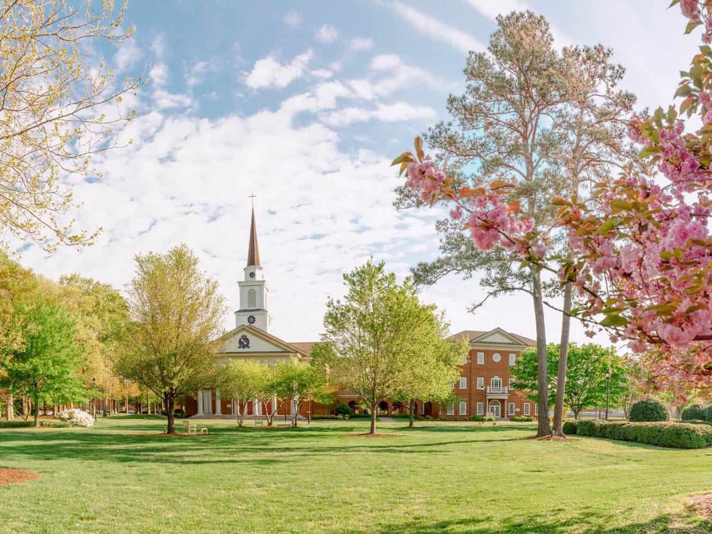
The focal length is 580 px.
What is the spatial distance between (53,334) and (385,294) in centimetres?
1882

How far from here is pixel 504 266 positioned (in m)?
24.7

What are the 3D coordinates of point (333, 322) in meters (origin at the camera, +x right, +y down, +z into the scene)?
(-1.13, 2.70, 28.15)

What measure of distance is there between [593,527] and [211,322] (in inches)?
936

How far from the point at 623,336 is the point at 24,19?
1337 cm

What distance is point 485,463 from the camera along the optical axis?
1780 cm

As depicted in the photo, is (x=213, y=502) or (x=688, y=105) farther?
(x=213, y=502)

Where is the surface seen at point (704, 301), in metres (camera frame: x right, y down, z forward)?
(1.95, 0.19, 3.40)

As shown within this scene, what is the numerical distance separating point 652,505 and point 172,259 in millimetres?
24084

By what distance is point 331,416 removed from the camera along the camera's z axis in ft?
184

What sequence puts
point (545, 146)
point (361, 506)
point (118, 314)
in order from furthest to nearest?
1. point (118, 314)
2. point (545, 146)
3. point (361, 506)

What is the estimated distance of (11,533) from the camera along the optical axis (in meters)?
7.92

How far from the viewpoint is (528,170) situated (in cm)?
2447

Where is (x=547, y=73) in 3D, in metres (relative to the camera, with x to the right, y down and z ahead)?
(6.85, -6.98, 21.42)

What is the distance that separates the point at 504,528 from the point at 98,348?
3746 centimetres

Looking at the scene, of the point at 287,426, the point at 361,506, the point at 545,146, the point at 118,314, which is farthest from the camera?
the point at 118,314

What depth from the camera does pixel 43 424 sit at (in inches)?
1388

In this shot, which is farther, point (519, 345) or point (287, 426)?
point (519, 345)

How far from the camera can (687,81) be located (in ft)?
13.8

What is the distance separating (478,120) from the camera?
78.9 feet

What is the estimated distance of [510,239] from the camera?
4051 mm

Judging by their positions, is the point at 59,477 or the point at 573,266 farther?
the point at 59,477

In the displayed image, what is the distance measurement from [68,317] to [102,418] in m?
18.2
